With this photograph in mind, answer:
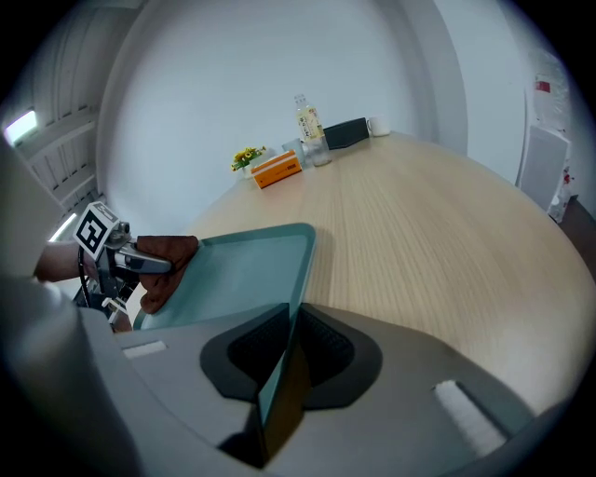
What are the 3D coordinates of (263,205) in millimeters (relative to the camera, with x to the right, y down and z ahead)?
(-87, -75, 337)

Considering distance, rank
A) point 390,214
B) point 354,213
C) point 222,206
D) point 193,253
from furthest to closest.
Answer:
1. point 222,206
2. point 193,253
3. point 354,213
4. point 390,214

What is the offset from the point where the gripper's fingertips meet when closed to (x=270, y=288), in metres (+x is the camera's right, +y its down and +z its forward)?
(-0.022, 0.002, 0.035)

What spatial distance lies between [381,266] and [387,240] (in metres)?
0.033

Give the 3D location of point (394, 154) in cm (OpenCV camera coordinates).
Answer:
(25.0, -21.3, 29.4)

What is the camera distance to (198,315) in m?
0.142

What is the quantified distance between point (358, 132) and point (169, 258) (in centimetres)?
78.7

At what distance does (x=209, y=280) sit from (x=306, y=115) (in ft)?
1.470

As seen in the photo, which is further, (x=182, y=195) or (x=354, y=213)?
(x=182, y=195)

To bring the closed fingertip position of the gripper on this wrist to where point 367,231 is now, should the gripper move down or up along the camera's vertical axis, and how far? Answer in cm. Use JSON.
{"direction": "up", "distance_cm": 5.8}

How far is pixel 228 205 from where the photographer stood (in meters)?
0.494

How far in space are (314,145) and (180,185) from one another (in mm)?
1401

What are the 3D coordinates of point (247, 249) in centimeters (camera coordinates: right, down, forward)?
(-7.5, 2.0, 20.0)

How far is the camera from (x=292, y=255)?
16.1 cm

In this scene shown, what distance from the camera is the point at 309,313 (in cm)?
8.9

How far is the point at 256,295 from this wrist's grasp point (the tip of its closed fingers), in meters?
0.052

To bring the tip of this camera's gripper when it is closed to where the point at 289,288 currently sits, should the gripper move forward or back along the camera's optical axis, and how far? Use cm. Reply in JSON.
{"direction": "forward", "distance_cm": 3.0}

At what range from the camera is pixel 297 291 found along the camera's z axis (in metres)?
0.132

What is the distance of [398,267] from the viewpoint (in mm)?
105

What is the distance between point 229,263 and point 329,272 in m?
0.142

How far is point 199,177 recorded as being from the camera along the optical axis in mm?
999

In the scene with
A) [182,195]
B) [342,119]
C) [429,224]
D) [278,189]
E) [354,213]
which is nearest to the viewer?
[429,224]

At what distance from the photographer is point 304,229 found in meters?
0.180

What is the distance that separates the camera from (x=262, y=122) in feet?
2.272

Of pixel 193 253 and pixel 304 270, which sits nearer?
pixel 304 270

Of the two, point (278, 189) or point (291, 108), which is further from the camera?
point (291, 108)

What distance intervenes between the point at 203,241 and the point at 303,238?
0.219 metres
